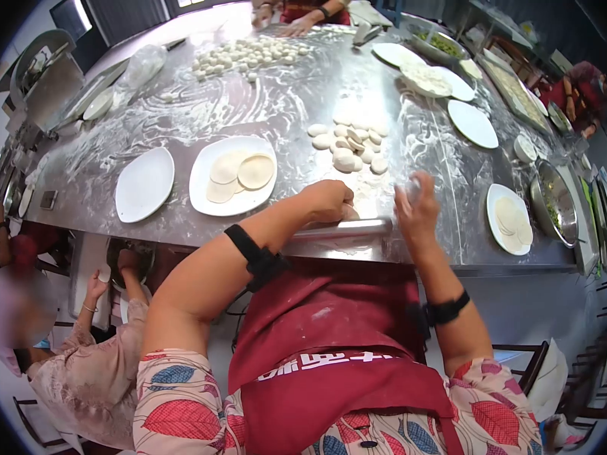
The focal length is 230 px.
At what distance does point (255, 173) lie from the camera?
0.431m

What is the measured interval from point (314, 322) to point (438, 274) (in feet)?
0.700

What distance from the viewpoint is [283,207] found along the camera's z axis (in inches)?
11.22

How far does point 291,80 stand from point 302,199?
17.65 inches

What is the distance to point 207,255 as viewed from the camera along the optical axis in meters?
0.246

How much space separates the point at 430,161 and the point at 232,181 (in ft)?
1.450

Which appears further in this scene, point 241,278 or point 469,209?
point 469,209

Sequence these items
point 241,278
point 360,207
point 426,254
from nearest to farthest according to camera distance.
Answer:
point 241,278, point 426,254, point 360,207

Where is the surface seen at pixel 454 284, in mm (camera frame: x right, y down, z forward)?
(239, 88, 304)

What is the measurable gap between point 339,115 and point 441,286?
0.429m

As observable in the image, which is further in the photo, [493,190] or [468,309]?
[493,190]

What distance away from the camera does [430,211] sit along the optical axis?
0.312m

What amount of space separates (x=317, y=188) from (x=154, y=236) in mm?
353

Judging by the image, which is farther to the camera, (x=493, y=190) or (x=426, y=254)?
(x=493, y=190)

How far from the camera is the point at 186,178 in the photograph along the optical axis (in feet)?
1.470

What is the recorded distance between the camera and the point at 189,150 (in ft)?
1.560

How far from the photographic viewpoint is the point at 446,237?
41.1 cm

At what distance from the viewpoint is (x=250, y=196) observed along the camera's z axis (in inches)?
16.73

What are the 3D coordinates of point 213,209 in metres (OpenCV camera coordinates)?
(-0.171, -0.036, 0.417)

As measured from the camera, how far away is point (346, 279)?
17.62 inches

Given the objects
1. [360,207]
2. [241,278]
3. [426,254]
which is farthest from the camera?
[360,207]

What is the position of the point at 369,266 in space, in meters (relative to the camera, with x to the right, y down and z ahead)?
(0.133, 0.078, 0.451)

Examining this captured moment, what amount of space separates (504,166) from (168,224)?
0.898m
